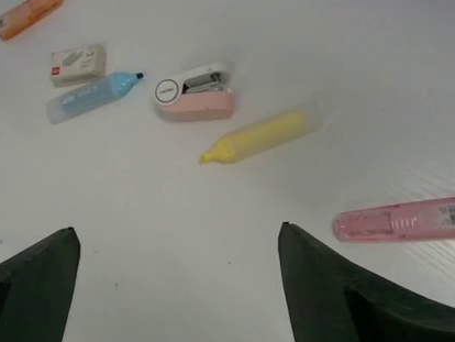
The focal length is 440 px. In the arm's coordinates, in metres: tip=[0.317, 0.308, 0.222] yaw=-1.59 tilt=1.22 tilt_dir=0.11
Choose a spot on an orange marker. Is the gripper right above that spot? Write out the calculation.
Orange marker: pixel (33, 10)
Going straight down, the gripper lands at: (275, 282)
Error right in the picture ~ -0.233 m
Error up in the picture ~ 0.289 m
Picture right, in the arm's axes = (cos(yaw), sin(yaw)) = (cos(-1.59), sin(-1.59)) = (-0.019, -1.000)
Picture up, in the arm's axes = (-sin(yaw), cos(yaw)) = (1.000, -0.019)
Move = error right * picture right + error up * picture up = -0.233 * (-0.019, -1.000) + 0.289 * (1.000, -0.019) = (0.293, 0.228) m
New position = tip + move = (0.317, 0.308) + (0.293, 0.228) = (0.610, 0.536) m
Length of the move = sqrt(0.293**2 + 0.228**2) = 0.371 m
Lined up (within 0.02 m)? 0.371 >= 0.02, so no
